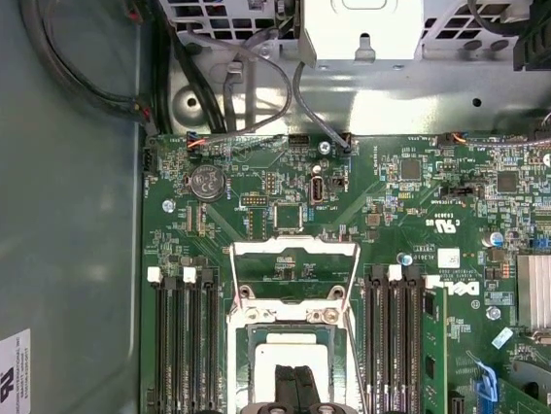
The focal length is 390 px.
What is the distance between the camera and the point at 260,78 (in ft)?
0.833

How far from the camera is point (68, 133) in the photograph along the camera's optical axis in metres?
0.159

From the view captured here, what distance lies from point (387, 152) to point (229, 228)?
0.106m

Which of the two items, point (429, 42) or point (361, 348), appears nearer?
point (361, 348)

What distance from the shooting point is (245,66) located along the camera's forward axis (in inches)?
10.03

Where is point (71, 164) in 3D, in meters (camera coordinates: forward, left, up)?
(0.160, 0.086, 0.018)

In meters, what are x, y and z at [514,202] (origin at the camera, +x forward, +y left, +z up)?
(0.231, -0.144, 0.003)

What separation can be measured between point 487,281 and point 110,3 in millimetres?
260

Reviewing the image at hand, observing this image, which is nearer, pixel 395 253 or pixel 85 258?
pixel 85 258

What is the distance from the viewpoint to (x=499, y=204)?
231mm

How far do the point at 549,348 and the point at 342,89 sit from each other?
7.94 inches

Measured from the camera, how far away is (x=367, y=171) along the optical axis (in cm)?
23.4

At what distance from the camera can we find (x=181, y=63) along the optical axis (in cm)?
25.3

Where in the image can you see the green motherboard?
(253, 191)

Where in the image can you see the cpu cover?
[291, 245]

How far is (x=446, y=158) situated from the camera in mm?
234

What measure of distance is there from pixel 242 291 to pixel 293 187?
7.0 cm

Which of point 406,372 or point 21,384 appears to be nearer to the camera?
point 21,384

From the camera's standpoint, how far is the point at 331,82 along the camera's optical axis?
0.253 meters
